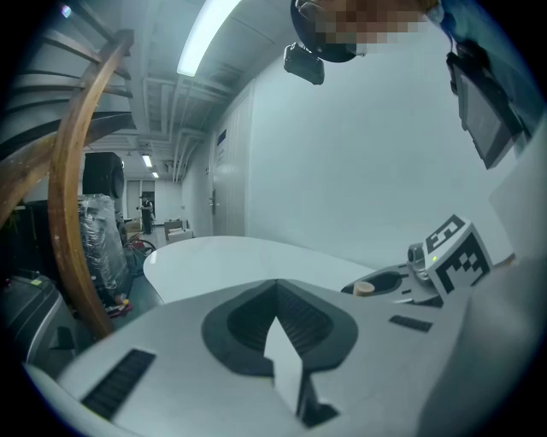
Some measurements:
Is pixel x=256, y=152 further away from the camera than pixel x=367, y=231? Write 1 for yes and 0 for no.
1
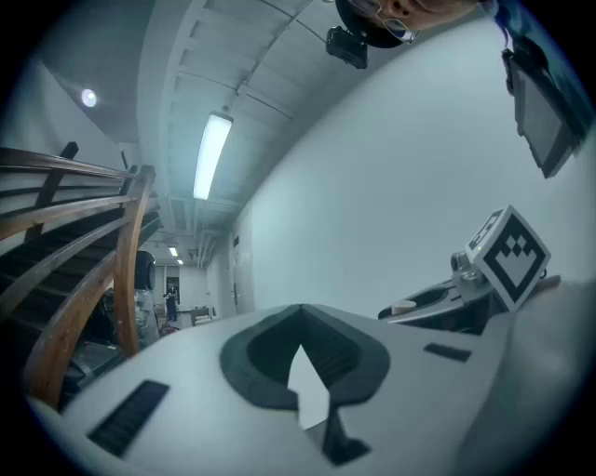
Is pixel x=254, y=176 further away from the camera than pixel x=185, y=253? Write 1 for yes and 0 for no.
0
